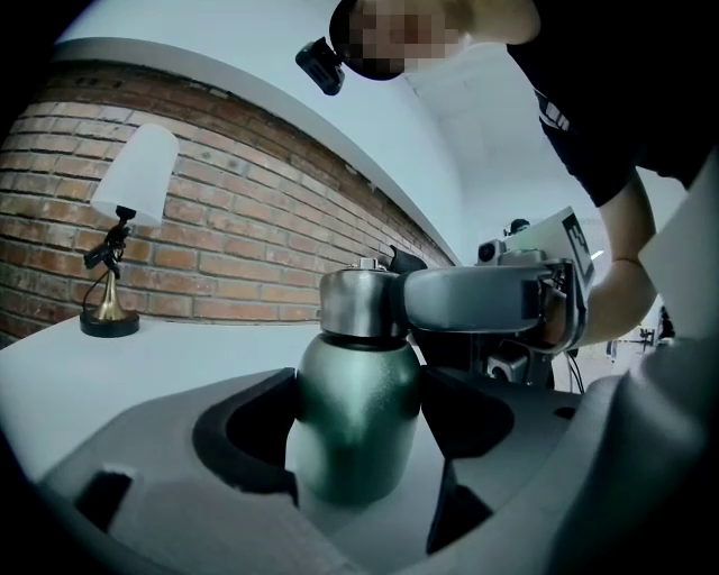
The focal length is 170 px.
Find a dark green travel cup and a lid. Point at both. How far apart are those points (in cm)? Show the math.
Dark green travel cup: pixel (353, 434), depth ≈ 6.9 cm
Lid: pixel (361, 302), depth ≈ 8.0 cm
Offset in the image plane ≈ 6.7 cm
Depth offset = 8.0 − 6.9 = 1.1 cm
Distance = √(offset in the image plane² + depth offset²) = √(6.7² + 1.1²) = 6.8 cm
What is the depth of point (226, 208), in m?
0.36
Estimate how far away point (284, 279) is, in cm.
50.5
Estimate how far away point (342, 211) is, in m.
0.67
